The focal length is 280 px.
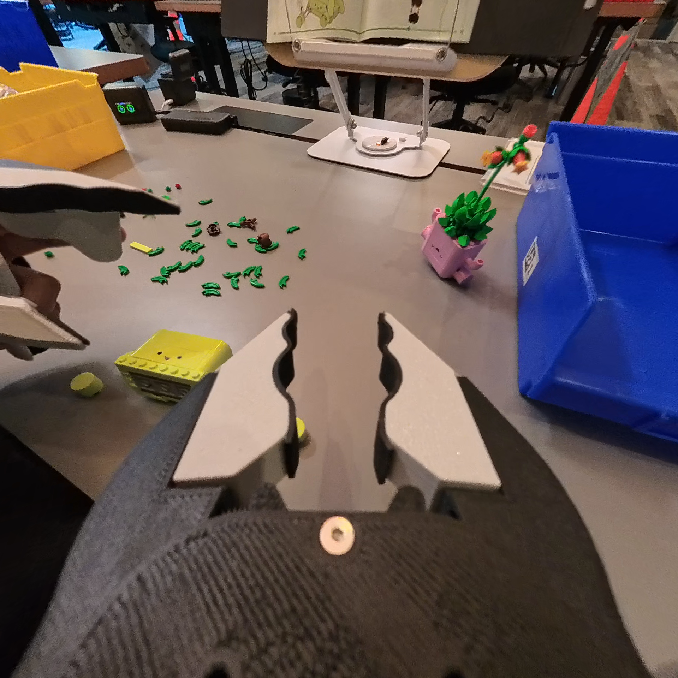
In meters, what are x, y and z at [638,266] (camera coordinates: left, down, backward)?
(-0.323, -0.078, -0.307)

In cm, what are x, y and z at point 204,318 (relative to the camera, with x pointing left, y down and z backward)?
(13.0, -2.0, -27.6)

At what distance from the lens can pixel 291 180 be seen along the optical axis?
45.0cm

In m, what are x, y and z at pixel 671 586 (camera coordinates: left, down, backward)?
(-0.178, 0.132, -0.152)

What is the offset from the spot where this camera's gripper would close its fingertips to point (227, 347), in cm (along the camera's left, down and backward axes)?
(8.5, 2.1, -6.4)

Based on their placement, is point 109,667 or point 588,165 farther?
point 588,165

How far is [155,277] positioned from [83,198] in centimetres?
14.4

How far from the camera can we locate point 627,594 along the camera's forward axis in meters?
0.151

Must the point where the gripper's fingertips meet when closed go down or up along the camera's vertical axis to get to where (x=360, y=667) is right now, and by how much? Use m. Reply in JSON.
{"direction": "down", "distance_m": 0.057}

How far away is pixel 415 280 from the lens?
0.998 ft

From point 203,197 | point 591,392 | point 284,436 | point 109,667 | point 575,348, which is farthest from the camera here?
point 203,197

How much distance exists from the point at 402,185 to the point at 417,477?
462mm

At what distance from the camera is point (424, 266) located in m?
0.317

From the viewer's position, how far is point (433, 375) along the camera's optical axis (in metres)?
0.092

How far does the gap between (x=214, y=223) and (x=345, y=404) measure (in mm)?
295

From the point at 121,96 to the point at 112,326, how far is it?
0.615 m

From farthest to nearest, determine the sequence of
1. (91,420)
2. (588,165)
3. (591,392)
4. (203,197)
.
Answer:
1. (203,197)
2. (588,165)
3. (91,420)
4. (591,392)

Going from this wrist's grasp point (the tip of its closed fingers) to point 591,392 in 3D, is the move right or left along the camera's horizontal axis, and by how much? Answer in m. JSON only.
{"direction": "right", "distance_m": 0.149}

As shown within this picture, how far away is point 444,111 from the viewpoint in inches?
106.16

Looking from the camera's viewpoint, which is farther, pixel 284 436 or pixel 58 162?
pixel 58 162

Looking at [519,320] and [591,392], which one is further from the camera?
[519,320]

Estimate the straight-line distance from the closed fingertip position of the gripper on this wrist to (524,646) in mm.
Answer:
130

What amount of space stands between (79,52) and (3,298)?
3.959 ft

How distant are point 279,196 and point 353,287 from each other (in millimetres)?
222

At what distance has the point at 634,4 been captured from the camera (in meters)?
0.983

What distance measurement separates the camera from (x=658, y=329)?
0.838 feet

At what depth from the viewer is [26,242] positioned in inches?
7.79
